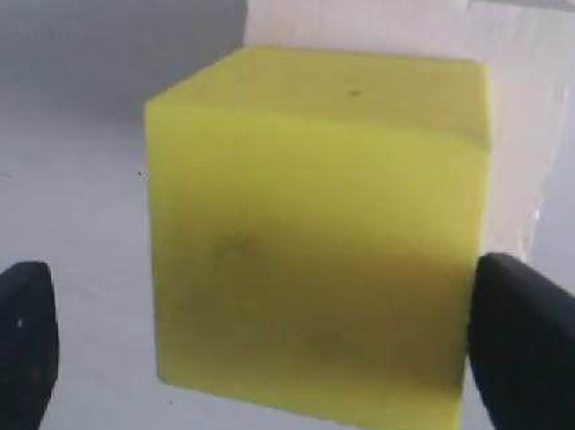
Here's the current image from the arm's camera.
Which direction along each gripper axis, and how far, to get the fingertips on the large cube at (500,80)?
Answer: Right: 5.8 cm, then up: 2.7 cm, then forward: 5.2 cm
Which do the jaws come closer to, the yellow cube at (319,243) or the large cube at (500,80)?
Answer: The yellow cube
